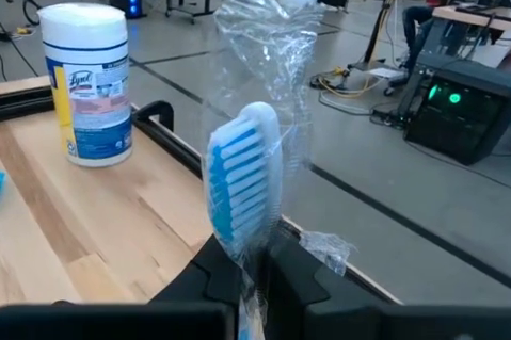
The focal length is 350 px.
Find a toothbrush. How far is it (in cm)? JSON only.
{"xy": [245, 147], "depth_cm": 7.8}
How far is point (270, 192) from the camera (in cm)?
8.2
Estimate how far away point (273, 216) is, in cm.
8.5
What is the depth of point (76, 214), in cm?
44.7
